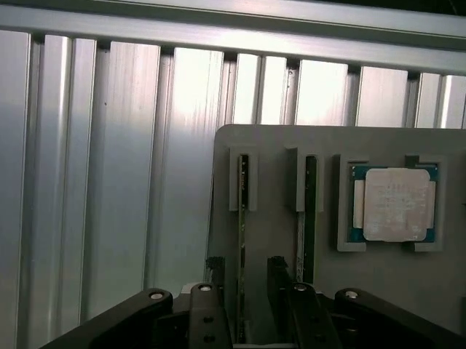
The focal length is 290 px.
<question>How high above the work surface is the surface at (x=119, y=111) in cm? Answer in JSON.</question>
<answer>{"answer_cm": 0.0}</answer>
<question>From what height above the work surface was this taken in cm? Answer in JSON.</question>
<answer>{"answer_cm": 18.3}</answer>
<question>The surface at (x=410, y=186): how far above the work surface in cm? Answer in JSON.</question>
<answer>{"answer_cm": 2.2}</answer>
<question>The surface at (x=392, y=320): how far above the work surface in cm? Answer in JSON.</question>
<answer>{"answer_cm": 10.2}</answer>
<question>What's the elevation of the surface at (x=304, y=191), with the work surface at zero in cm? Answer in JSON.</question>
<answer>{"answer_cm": 2.8}</answer>
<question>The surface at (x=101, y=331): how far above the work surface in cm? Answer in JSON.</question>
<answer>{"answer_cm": 10.7}</answer>
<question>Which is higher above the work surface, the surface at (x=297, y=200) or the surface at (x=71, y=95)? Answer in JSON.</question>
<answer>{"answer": "surface at (x=297, y=200)"}</answer>
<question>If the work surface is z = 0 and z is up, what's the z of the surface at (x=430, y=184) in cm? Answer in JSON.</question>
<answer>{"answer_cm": 2.0}</answer>
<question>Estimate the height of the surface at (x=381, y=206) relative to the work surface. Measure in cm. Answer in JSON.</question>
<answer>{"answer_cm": 2.1}</answer>
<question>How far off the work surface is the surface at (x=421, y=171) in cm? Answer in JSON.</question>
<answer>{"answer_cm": 2.2}</answer>
